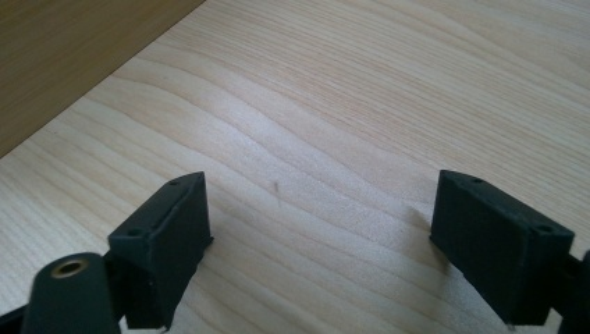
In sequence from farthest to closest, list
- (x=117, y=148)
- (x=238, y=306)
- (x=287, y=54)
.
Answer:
(x=287, y=54) > (x=117, y=148) > (x=238, y=306)

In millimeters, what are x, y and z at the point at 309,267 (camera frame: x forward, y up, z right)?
(103, -34, 5)

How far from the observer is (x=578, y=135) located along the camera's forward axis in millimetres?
128

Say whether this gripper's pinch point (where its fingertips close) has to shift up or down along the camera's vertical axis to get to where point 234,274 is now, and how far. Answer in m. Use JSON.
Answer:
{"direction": "down", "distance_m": 0.030}

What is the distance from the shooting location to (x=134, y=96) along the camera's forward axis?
0.137m

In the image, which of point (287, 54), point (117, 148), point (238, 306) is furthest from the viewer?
point (287, 54)

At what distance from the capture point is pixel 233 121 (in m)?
0.131

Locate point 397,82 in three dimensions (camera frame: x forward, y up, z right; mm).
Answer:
(142, 39, 48)

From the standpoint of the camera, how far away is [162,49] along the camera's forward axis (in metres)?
0.152

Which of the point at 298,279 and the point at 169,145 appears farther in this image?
the point at 169,145

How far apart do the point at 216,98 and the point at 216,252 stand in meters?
0.069

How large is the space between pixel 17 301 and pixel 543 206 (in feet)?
0.605

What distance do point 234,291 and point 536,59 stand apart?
17.6 cm

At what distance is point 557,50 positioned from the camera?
0.153 meters

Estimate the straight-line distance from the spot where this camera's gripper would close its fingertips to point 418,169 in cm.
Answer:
4.2

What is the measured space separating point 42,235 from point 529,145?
0.629 feet

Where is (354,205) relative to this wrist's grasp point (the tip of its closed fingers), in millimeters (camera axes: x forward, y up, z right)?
(1, -8, 13)

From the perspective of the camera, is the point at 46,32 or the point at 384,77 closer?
the point at 46,32

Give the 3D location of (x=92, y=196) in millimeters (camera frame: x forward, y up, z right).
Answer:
(114, -11, -77)

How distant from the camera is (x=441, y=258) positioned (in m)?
0.104

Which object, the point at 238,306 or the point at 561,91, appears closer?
the point at 238,306

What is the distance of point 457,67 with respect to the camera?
14.7cm

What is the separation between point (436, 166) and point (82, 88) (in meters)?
0.156

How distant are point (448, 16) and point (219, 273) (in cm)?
17.5

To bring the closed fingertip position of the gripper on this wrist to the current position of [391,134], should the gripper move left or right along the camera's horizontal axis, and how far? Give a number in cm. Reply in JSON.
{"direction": "right", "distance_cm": 3.3}

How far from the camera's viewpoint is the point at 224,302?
0.321 feet

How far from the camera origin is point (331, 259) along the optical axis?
0.342 ft
